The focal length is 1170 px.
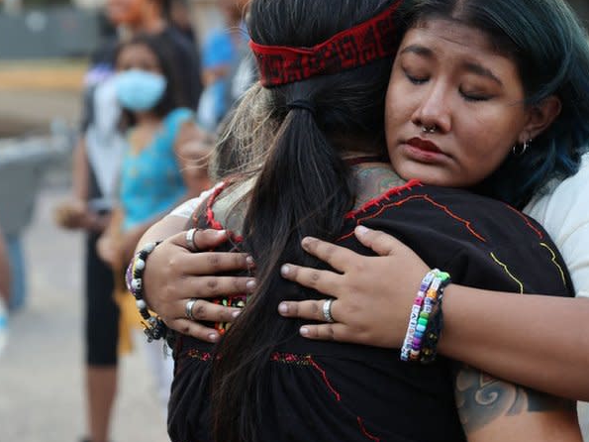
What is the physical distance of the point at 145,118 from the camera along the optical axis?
5.04 meters

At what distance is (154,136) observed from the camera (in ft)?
16.3

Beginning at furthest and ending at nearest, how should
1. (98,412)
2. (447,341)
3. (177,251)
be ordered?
1. (98,412)
2. (177,251)
3. (447,341)

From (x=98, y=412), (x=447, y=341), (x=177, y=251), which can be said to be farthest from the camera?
(x=98, y=412)

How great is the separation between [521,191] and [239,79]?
3044 mm

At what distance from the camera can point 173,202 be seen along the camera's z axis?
498 cm

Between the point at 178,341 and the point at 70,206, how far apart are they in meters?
3.46

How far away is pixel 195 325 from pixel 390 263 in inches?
14.3

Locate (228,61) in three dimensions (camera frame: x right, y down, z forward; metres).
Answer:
(-0.36, -0.87, 6.45)

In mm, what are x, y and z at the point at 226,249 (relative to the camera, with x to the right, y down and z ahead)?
(-107, 45, 1852)

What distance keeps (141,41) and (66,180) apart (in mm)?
12339

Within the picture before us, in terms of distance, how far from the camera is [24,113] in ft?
87.0

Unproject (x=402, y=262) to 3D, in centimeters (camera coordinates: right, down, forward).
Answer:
(15, 6, 163)

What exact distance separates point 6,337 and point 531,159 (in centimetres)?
689

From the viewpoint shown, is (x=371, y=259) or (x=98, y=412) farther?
(x=98, y=412)

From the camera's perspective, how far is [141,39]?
17.0ft

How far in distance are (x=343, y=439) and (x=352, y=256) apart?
10.1 inches

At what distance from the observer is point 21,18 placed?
130 feet

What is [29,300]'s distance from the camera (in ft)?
31.4

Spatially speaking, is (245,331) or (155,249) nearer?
(245,331)

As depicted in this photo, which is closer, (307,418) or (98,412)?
(307,418)

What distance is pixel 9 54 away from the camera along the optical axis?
134ft

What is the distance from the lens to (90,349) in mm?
5328
